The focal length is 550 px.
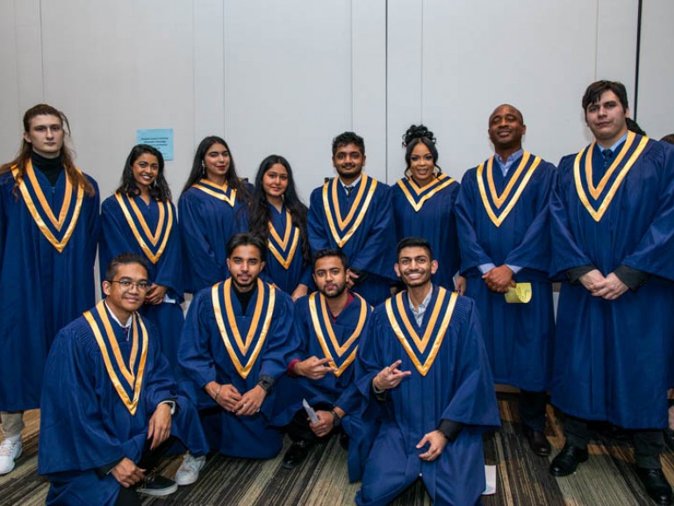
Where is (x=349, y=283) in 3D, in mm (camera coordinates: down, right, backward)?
(204, 86, -3676)

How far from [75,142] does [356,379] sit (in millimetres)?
4118

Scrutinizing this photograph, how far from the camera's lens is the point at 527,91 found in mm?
4609

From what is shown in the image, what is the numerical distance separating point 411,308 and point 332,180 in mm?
1432

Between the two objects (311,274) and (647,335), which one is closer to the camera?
(647,335)

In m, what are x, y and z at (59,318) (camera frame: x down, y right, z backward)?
(0.40, -1.69, -3.33)

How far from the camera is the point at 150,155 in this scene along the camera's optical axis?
3.59 metres

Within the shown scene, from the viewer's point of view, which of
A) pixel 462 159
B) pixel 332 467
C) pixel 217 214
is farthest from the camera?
pixel 462 159

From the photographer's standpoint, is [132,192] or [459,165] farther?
[459,165]

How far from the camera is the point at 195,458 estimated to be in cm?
299

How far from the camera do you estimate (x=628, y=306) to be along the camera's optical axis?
9.16 ft

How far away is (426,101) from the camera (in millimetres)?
4746

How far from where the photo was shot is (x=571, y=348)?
2.96 metres

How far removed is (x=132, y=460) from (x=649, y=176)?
2886 millimetres

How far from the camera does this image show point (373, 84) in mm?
4762

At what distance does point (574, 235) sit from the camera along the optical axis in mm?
2967

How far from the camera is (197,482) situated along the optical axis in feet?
9.62

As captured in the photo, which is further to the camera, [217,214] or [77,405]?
[217,214]

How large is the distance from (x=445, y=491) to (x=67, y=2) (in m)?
5.56

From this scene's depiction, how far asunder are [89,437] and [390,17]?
3.99 meters

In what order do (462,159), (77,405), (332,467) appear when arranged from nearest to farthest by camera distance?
(77,405) < (332,467) < (462,159)

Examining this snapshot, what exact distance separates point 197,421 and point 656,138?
4.08 m

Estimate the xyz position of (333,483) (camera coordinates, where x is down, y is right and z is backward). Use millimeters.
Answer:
(1231, -21, -2920)
